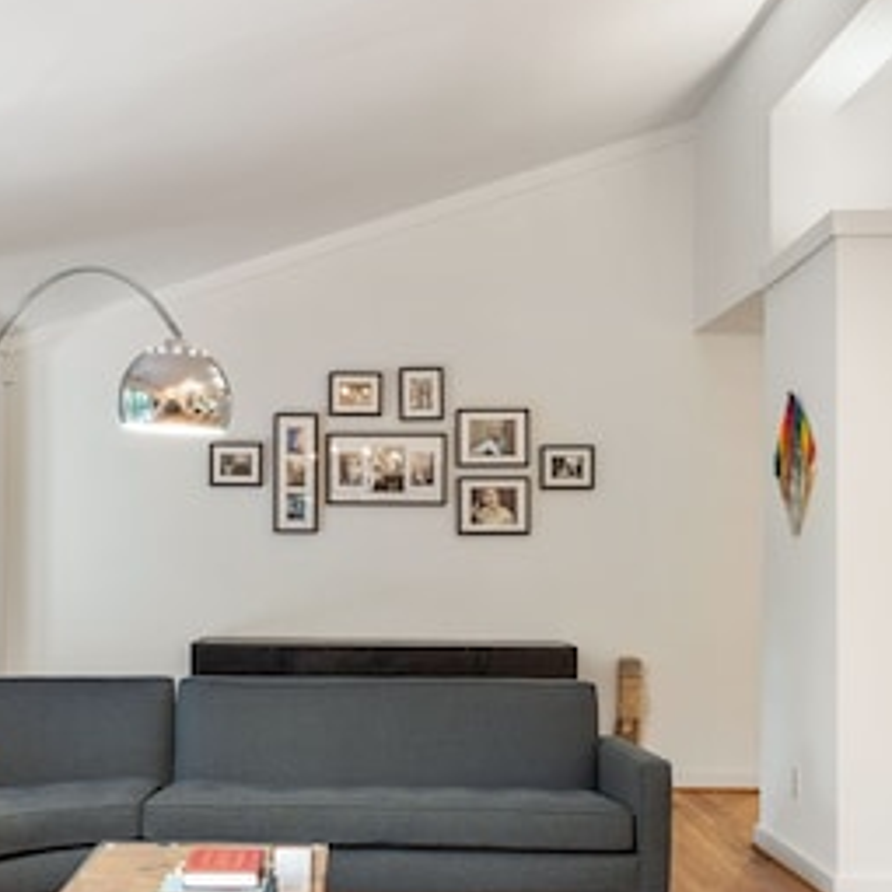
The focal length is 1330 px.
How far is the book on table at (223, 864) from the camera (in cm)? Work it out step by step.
Edge pixels: (179, 866), (269, 866)
Actual size ≈ 20.3 cm
Size in pixels = 269 - 179 = 90 px
Depth = focal length * actual size / size in pixels = 1330 * 20.3 / 90 = 300.0 cm
